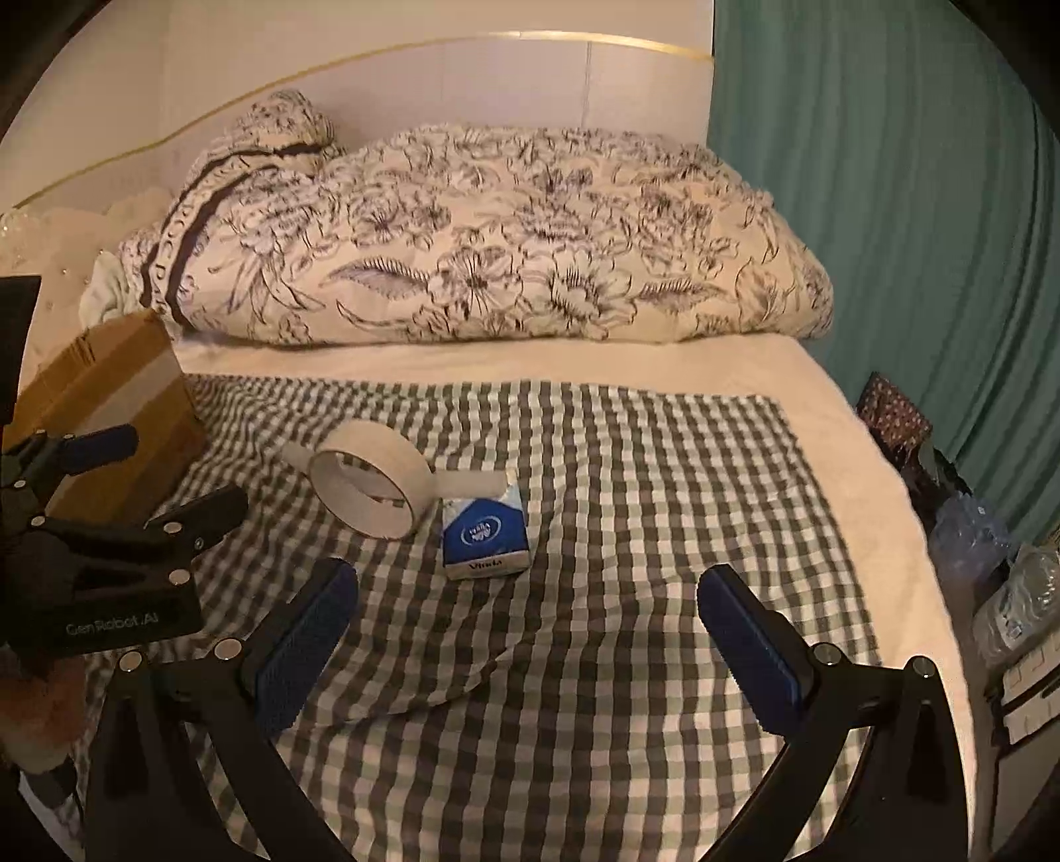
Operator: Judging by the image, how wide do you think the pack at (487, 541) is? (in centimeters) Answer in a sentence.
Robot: The width of the pack at (487, 541) is 5.4cm.
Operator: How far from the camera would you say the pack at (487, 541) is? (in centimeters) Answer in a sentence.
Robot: The distance between the lens and the pack at (487, 541) is 24.0cm.
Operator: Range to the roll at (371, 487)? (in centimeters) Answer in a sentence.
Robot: The depth of the roll at (371, 487) is 29.6cm.
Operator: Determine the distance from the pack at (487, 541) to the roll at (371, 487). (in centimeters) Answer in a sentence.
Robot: A straight line from the pack at (487, 541) to the roll at (371, 487) would be 11.3cm long.
